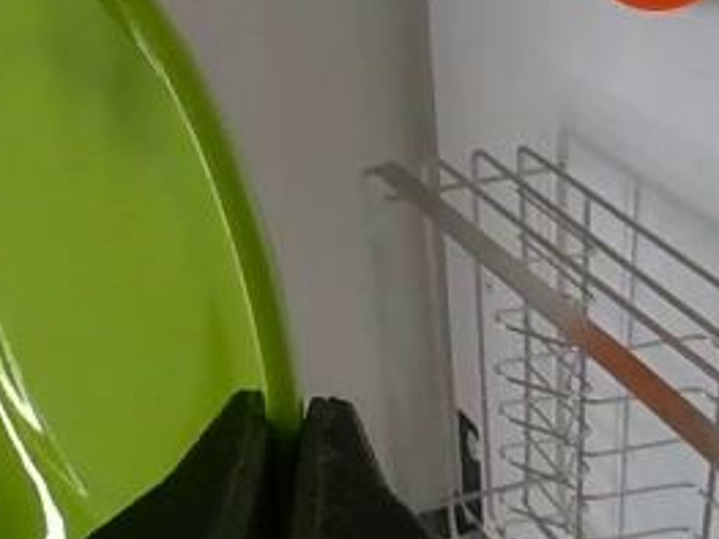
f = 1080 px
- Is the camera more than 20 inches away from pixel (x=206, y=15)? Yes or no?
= yes
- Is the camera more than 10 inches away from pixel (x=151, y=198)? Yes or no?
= no
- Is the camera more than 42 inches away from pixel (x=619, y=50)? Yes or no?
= no
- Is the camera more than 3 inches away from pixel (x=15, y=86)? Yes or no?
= yes
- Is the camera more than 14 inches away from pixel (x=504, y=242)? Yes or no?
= yes
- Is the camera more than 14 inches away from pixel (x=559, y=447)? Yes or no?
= yes
